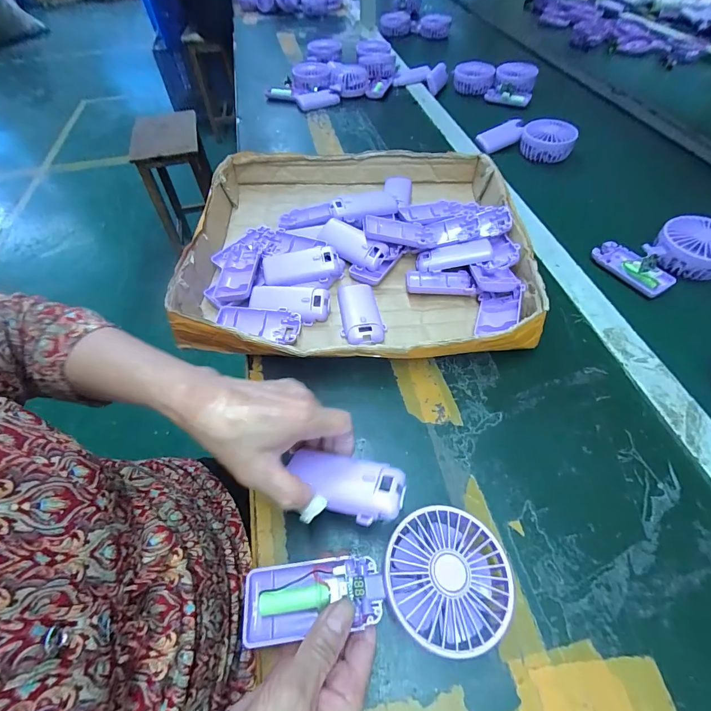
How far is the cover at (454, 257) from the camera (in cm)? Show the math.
Endpoints: (416, 264), (492, 249)
Real size ≈ 10.1 cm
Size in pixels = √((492 − 416)² + (264 − 249)²) = 77 px
Focal length ≈ 370 px
Depth = focal length × real size ÷ size in pixels = 370 × 10.1 ÷ 77 = 48.5 cm
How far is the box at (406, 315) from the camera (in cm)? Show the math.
Endpoints: (164, 298), (548, 298)
Real size ≈ 49.9 cm
Size in pixels = 548 − 164 = 384 px
Depth = focal length × real size ÷ size in pixels = 370 × 49.9 ÷ 384 = 48.1 cm
